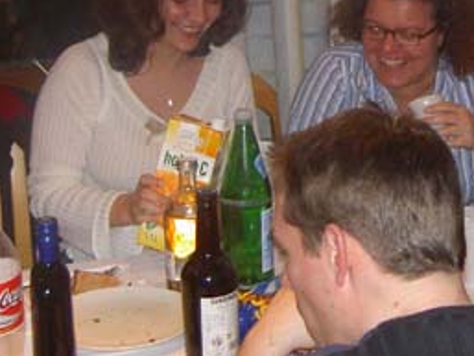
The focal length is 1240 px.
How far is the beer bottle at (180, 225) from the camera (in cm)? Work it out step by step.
Edge pixels: (180, 160), (179, 290)
Real span ≈ 21.5 cm
Apparent span = √((180 − 179)² + (290 − 160)²) = 130 px
Depth = focal length × real span / apparent span = 1240 × 21.5 / 130 = 205.1 cm
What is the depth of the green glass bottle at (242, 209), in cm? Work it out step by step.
Edge pixels: (239, 111), (253, 286)
Real span ≈ 30.2 cm
Apparent span = √((253 − 239)² + (286 − 111)²) = 176 px
Depth = focal length × real span / apparent span = 1240 × 30.2 / 176 = 212.8 cm
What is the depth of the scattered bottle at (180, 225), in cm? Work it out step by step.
Edge pixels: (180, 160), (180, 289)
Real span ≈ 21.3 cm
Apparent span = 289 − 160 = 129 px
Depth = focal length × real span / apparent span = 1240 × 21.3 / 129 = 204.7 cm
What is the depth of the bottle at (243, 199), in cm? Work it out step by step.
Edge pixels: (241, 110), (248, 287)
Real span ≈ 30.5 cm
Apparent span = √((248 − 241)² + (287 − 110)²) = 177 px
Depth = focal length × real span / apparent span = 1240 × 30.5 / 177 = 213.7 cm
